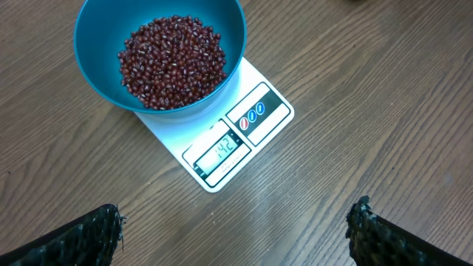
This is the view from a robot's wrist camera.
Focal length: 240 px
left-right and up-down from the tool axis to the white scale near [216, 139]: Left 26 mm, down 64 mm
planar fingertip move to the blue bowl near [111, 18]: Left 141 mm, up 71 mm
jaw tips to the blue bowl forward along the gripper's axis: 225 mm
